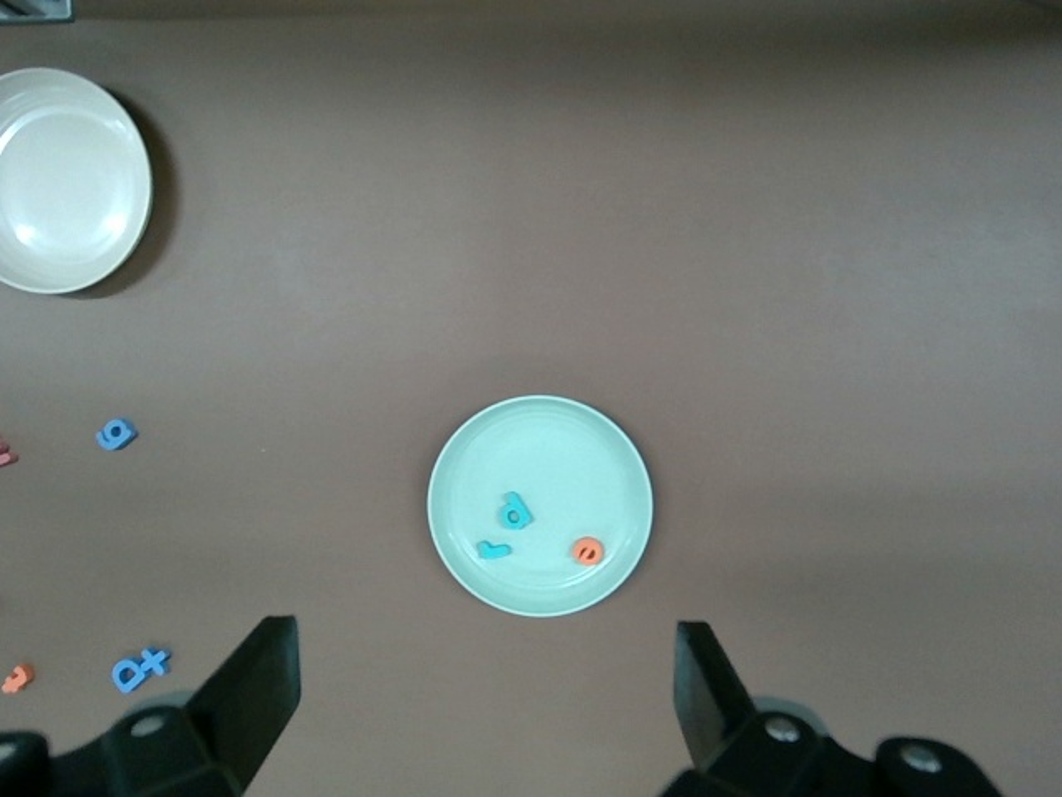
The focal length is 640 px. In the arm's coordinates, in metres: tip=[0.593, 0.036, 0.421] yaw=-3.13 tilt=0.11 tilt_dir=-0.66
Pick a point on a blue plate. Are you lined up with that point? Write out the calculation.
Blue plate: pixel (548, 449)
Where the gripper would land: (558, 444)
Gap right in the picture ~ -0.009 m
Gap up in the picture ~ -0.004 m
Picture right, in the arm's axes = (cos(yaw), sin(yaw)) = (cos(-3.13), sin(-3.13)) = (-1.000, -0.012)
Picture up, in the arm's axes = (-sin(yaw), cos(yaw)) = (0.012, -1.000)
Move = gap right * picture right + gap up * picture up = -0.009 * (-1.000, -0.012) + (-0.004) * (0.012, -1.000) = (0.009, 0.004) m
Goal = tip + move = (0.593, 0.036) + (0.009, 0.004) = (0.602, 0.040) m
Length of the move = sqrt(0.009**2 + 0.004**2) = 0.010 m
Lined up (within 0.02 m)? 0.010 < 0.02, so yes
